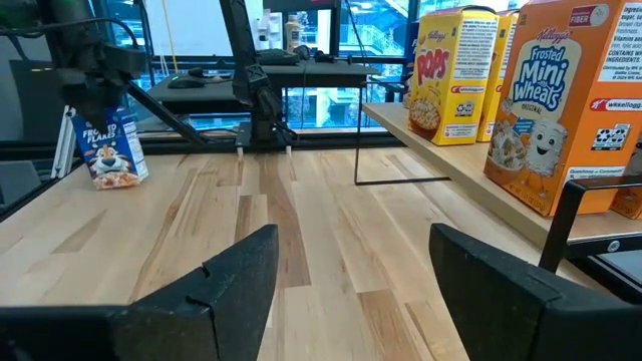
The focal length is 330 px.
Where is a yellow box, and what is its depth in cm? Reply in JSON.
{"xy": [457, 30], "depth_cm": 28.2}
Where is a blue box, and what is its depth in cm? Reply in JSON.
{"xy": [112, 149], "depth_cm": 53.0}
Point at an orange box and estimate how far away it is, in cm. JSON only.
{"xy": [569, 116], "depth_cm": 17.8}
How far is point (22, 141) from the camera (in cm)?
70.0
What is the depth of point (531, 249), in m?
0.42
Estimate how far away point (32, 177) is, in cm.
58.6
